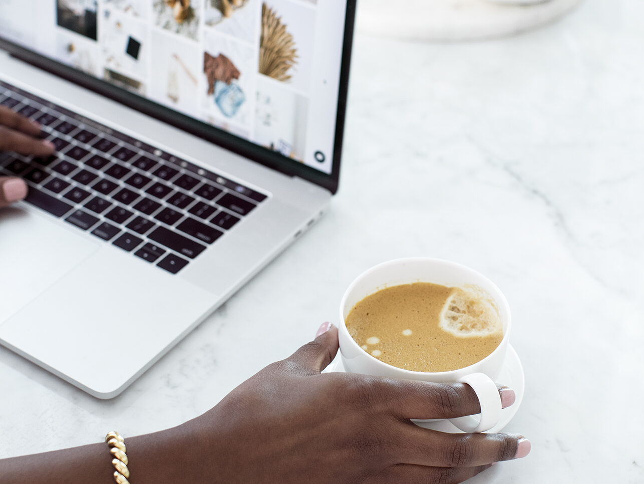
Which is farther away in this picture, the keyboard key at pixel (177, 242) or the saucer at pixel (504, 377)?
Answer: the keyboard key
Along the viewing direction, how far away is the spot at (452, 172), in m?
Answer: 0.86 meters
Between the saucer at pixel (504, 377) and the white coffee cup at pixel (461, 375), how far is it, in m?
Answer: 0.07 meters
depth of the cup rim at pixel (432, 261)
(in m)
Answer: 0.63 meters
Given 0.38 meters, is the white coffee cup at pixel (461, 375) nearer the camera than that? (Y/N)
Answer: N
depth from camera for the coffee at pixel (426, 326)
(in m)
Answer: 0.62 meters
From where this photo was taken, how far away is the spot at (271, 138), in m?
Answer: 0.80 meters
